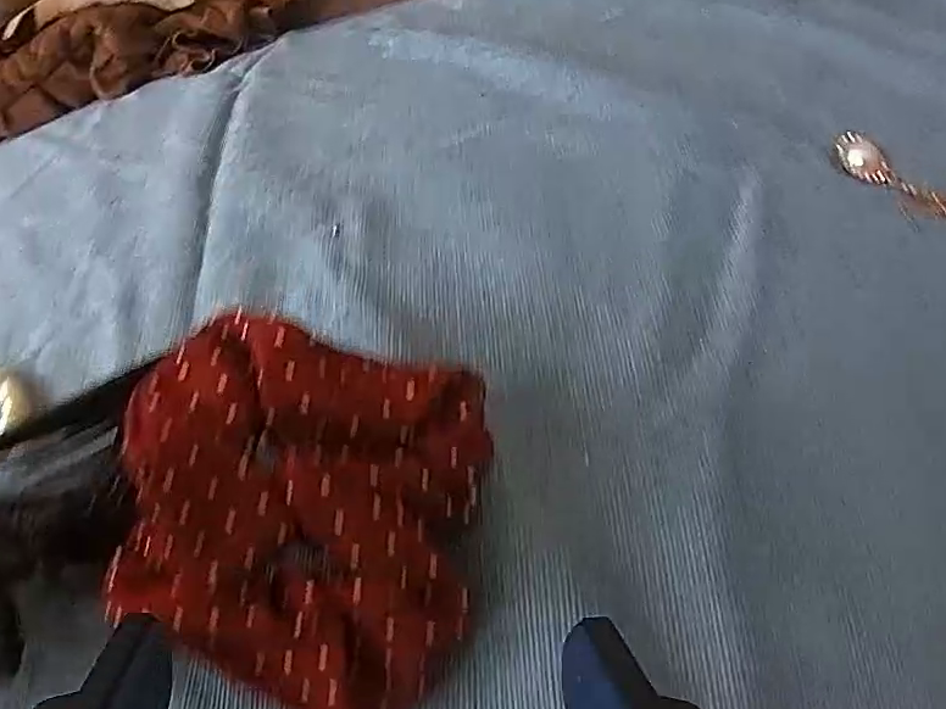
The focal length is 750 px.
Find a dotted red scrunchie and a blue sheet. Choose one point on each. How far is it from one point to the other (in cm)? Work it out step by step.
Dotted red scrunchie: pixel (300, 476), depth ≈ 14.8 cm
Blue sheet: pixel (936, 515), depth ≈ 13.7 cm
Offset in the image plane ≈ 14.7 cm
Depth offset = 14.8 - 13.7 = 1.1 cm
Total distance = √(offset in the image plane² + depth offset²) = √(14.7² + 1.1²) = 14.7 cm
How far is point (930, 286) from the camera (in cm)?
17.2
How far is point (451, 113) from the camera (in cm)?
27.8
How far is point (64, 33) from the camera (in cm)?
36.4
